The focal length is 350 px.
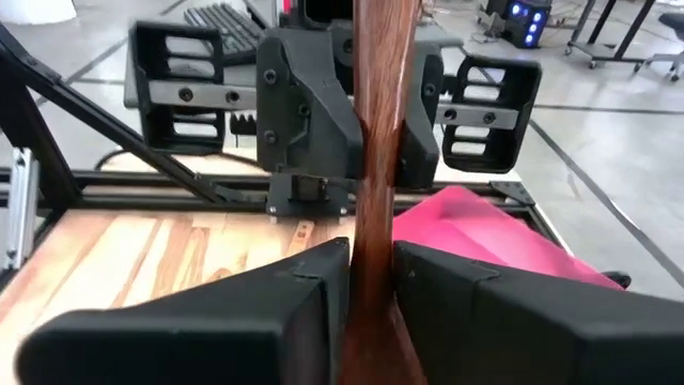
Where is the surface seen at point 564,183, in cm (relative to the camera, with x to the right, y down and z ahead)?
(141.2, -6.9, 218.0)

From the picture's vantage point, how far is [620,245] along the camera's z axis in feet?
5.877

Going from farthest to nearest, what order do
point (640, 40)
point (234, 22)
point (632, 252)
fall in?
point (640, 40), point (632, 252), point (234, 22)

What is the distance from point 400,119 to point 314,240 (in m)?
0.427

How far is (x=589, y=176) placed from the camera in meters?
2.264

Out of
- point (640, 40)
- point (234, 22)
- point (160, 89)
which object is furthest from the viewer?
point (640, 40)

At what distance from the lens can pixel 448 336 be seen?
0.235 feet

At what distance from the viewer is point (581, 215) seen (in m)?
1.954

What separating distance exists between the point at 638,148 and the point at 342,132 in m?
3.389

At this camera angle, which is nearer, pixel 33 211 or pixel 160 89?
pixel 160 89

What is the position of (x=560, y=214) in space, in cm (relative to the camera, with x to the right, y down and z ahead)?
(123.5, 11.4, 194.5)

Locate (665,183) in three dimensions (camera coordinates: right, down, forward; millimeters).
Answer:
(2138, -72, 2269)

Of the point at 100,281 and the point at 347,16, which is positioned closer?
the point at 347,16

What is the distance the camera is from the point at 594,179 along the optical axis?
2.247 meters

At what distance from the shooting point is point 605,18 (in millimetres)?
4068

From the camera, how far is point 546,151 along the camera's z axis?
2.471m

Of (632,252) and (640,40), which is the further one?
(640,40)

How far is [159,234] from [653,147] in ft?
11.280

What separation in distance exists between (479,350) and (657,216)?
2.659 metres

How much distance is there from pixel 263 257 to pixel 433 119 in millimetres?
376

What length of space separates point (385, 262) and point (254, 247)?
0.416 metres

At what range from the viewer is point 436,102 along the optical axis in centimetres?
15.5

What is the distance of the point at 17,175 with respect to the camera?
44.5 centimetres
